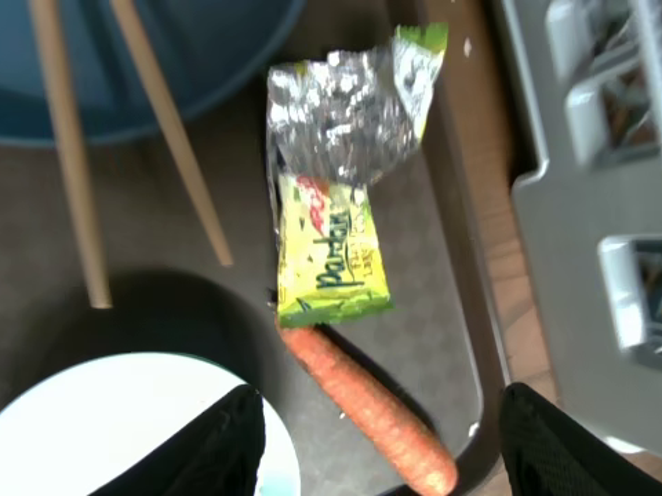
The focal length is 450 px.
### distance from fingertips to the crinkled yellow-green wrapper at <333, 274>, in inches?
5.1 in away.

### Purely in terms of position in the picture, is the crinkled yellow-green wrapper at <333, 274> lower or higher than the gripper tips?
The crinkled yellow-green wrapper at <333, 274> is higher in the picture.

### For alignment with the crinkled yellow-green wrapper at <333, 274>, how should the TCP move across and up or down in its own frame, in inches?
Move the gripper 0.8 in to the left and 1.4 in down.

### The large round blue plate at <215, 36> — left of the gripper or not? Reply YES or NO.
YES

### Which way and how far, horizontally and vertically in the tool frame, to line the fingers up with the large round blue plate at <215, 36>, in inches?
In the end effector's frame, pointing the fingers straight at the large round blue plate at <215, 36> calls for a shift of 2.9 in to the left and 2.8 in up.

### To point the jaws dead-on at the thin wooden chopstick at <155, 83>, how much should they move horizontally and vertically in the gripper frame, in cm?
To line the gripper up with the thin wooden chopstick at <155, 83> in its own frame, it should move 7.8 cm to the left and 5.6 cm up.

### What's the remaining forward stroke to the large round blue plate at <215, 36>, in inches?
Close to 6.0 in.

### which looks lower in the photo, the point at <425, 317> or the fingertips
In the photo, the fingertips appear lower than the point at <425, 317>.

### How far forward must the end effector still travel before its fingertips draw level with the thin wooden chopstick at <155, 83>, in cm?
9.7 cm ahead.

